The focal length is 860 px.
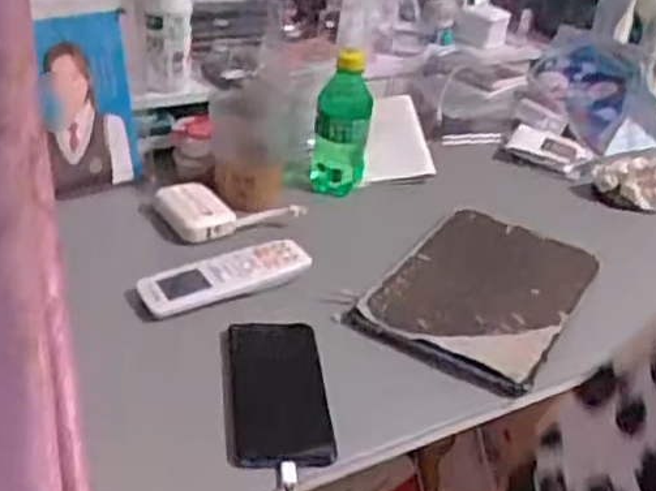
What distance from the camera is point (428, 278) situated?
83.8 cm

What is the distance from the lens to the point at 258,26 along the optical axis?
1.125 m

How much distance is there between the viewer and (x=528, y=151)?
3.714ft

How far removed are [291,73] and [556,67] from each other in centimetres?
45.7

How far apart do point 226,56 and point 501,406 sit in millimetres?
591

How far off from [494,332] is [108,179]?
44.8 cm

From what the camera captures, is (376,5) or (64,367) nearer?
(64,367)

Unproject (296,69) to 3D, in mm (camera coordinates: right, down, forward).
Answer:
(-36, -200, 980)

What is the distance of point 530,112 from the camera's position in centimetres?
118.2

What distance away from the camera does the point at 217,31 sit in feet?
3.522

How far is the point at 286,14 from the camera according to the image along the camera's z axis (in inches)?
47.10

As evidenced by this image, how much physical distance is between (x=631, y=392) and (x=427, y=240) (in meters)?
0.674

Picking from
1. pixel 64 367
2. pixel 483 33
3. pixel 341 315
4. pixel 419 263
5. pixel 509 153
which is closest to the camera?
pixel 64 367

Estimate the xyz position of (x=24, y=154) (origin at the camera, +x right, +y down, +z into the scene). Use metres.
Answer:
(-0.133, -0.040, 0.375)

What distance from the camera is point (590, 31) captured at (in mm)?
1250

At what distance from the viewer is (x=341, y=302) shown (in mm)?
799

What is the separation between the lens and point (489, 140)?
3.737 ft

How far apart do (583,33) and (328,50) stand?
457 millimetres

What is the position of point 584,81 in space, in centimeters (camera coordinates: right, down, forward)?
(36.1, -23.1, 121.2)

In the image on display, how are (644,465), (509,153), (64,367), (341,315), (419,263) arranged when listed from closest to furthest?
1. (644,465)
2. (64,367)
3. (341,315)
4. (419,263)
5. (509,153)

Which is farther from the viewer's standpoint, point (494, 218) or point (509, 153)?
point (509, 153)

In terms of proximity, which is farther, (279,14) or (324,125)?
(279,14)

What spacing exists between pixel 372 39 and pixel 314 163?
0.934 ft
